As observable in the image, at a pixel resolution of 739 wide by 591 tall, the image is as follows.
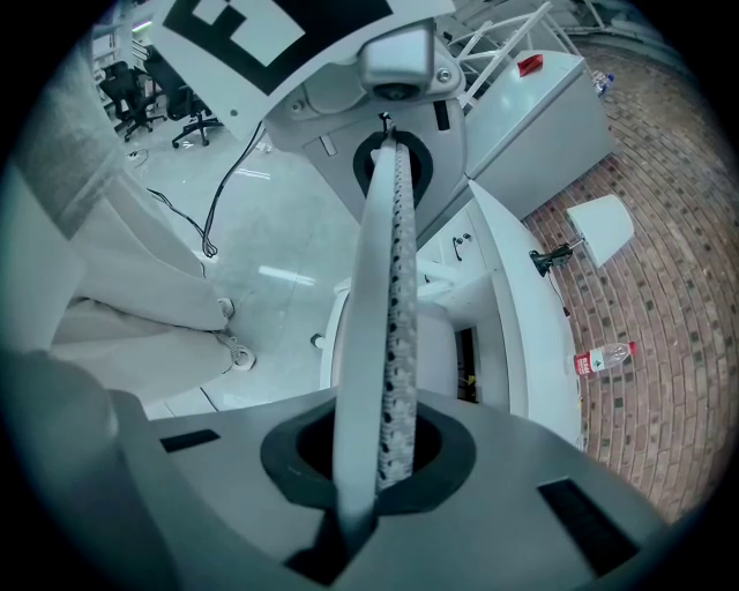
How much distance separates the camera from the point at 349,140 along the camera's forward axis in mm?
75

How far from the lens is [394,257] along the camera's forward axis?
0.074 m

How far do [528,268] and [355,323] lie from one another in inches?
24.99

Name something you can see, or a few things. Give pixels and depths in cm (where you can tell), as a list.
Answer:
- desk (521, 336): 29.2 cm
- seat (437, 345)

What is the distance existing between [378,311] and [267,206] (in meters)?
1.287

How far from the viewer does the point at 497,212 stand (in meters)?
0.504

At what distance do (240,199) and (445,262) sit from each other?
4.270 feet

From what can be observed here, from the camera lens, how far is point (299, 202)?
107.7 centimetres

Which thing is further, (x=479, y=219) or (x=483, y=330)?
(x=483, y=330)

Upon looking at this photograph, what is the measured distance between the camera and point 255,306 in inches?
29.71

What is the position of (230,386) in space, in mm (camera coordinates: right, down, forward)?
(-618, 391, 587)

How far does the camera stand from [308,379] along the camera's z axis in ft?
2.418

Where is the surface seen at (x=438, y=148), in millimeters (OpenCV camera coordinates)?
(35, -79, 73)

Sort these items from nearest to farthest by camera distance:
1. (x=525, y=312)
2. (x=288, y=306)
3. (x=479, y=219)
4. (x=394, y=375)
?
(x=394, y=375) < (x=525, y=312) < (x=479, y=219) < (x=288, y=306)

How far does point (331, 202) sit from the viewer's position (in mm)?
1184

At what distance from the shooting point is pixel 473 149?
2.186 ft

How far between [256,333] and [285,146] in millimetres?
846

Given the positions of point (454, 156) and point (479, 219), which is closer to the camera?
point (454, 156)
